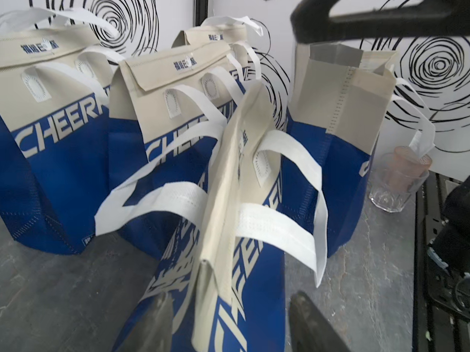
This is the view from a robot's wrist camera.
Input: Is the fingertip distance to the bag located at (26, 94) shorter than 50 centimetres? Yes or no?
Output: Yes.
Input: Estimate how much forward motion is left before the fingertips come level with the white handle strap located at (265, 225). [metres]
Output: 0.064 metres.
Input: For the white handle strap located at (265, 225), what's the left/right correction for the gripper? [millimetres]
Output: Right: 23 millimetres.
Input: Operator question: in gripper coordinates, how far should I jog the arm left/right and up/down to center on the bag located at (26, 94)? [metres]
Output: Left: 0.231 metres, up: 0.022 metres.
